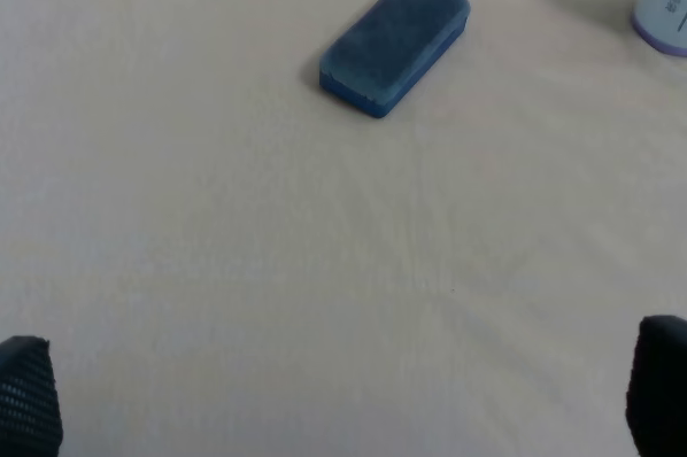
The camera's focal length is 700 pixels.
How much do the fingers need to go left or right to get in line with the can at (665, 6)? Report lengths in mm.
right by 226 millimetres

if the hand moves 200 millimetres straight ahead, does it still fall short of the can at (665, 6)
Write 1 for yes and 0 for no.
1

